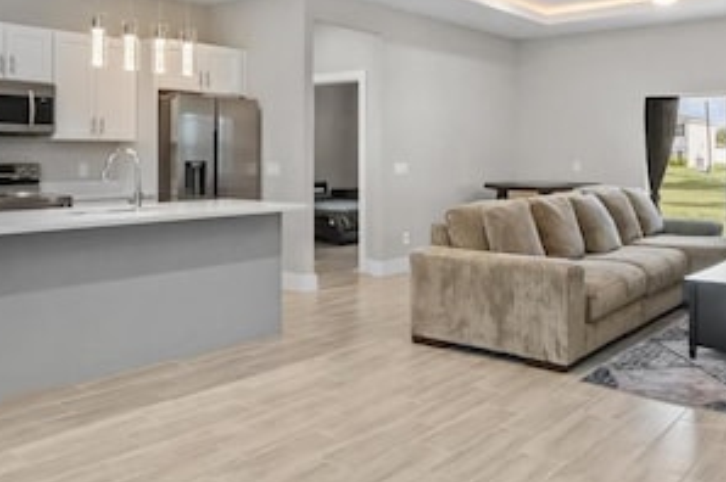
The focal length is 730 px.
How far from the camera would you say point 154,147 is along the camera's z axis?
665cm

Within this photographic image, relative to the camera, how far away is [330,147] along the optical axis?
460 inches

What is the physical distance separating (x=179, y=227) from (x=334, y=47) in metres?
4.27

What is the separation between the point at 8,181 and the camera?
19.2ft

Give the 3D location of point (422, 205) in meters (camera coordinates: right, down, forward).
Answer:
(0.67, -0.43, 8.22)

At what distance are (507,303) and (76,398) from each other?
2.50 m

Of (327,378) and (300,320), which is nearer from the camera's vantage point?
(327,378)

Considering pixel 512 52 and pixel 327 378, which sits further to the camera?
pixel 512 52

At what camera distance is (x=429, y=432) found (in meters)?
3.45

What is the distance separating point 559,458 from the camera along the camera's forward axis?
3.16m

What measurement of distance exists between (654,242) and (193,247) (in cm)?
408

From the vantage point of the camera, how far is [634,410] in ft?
12.2

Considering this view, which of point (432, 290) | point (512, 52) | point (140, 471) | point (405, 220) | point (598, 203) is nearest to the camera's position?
point (140, 471)

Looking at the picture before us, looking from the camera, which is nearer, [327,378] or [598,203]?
[327,378]

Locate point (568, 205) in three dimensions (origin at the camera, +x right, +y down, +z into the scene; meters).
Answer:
(1.61, -0.30, 5.72)

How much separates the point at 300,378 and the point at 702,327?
8.11ft

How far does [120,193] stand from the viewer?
671 cm

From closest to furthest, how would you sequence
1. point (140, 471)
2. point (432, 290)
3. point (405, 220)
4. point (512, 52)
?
point (140, 471)
point (432, 290)
point (405, 220)
point (512, 52)

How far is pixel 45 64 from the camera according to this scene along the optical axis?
578 centimetres

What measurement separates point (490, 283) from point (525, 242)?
527 millimetres

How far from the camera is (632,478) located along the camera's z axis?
2989mm

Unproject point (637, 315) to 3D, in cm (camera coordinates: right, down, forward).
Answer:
(189, 49, 514)

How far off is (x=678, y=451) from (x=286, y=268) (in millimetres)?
4279
